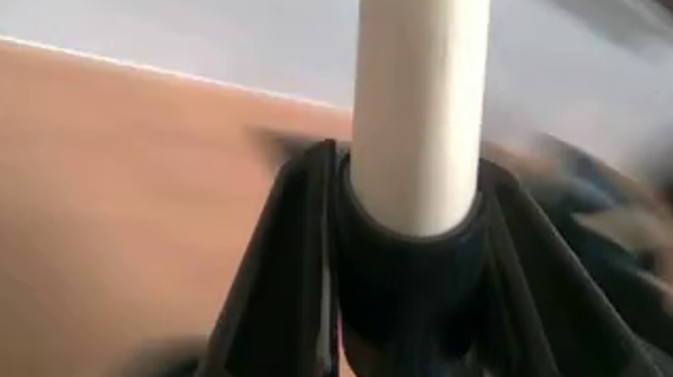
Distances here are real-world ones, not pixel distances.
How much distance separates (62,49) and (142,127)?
114 millimetres

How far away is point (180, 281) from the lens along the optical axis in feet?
2.044

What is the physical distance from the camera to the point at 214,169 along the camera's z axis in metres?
0.768

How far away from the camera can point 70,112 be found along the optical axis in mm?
661

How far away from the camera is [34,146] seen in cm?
60.3

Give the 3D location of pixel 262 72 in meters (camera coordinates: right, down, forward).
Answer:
(-0.097, -0.153, 0.918)

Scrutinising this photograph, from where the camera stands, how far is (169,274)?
0.618 metres

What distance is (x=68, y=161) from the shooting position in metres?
0.619

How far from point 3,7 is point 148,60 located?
177mm

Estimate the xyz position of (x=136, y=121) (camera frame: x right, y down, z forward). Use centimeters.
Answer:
(-20.8, -7.0, 72.4)

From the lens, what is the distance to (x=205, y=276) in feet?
2.130

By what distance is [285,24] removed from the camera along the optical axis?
0.857 m

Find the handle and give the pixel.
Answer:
(425, 11)
